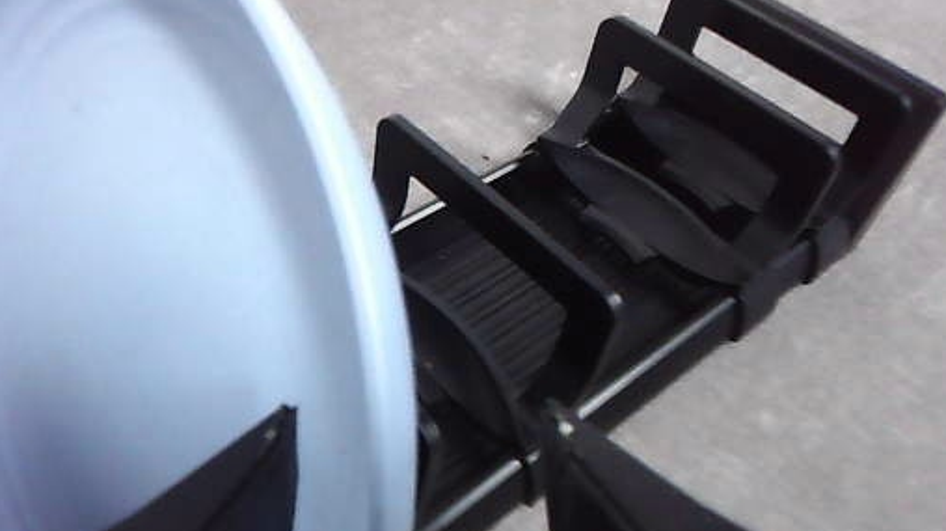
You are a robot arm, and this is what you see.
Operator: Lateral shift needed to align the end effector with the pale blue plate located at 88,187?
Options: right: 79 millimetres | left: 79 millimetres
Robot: left: 79 millimetres
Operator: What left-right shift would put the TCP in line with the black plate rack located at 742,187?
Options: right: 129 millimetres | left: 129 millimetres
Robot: right: 129 millimetres
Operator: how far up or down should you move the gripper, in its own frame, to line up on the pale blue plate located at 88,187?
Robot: up: 18 millimetres
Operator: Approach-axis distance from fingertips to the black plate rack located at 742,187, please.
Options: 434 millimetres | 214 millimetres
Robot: 214 millimetres
